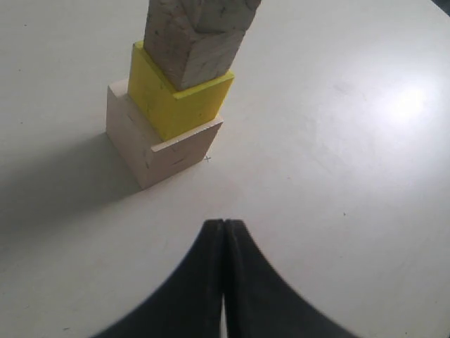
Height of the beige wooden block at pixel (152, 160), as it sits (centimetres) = 8.4
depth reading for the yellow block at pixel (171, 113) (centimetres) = 26.7
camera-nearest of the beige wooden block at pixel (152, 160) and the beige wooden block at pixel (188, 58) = beige wooden block at pixel (188, 58)
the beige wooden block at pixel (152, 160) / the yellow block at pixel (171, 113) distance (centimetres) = 5.9
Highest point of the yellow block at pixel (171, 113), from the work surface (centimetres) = 14.4
